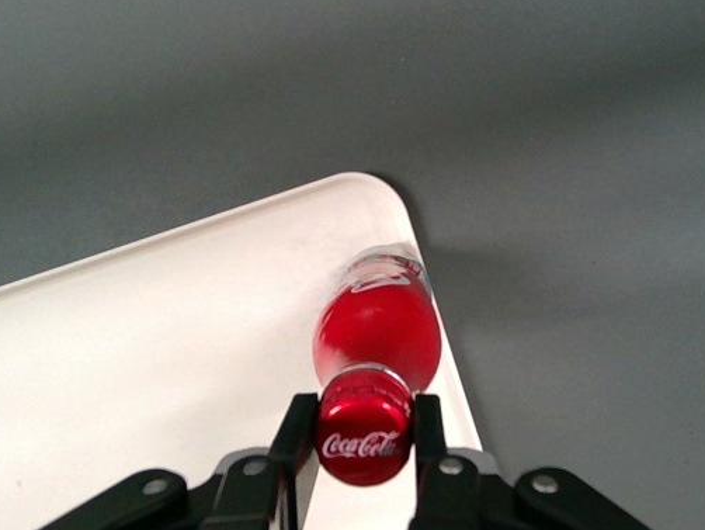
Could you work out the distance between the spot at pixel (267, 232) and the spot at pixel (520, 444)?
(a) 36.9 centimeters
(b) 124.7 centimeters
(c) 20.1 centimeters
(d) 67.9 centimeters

c

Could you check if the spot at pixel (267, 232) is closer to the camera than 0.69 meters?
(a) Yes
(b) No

a

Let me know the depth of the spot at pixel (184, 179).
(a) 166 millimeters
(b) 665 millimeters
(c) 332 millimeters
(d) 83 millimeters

c

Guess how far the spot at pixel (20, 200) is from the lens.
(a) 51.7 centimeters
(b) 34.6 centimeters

b

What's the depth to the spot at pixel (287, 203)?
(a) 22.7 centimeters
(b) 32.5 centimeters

b

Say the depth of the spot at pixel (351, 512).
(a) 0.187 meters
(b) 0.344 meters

b

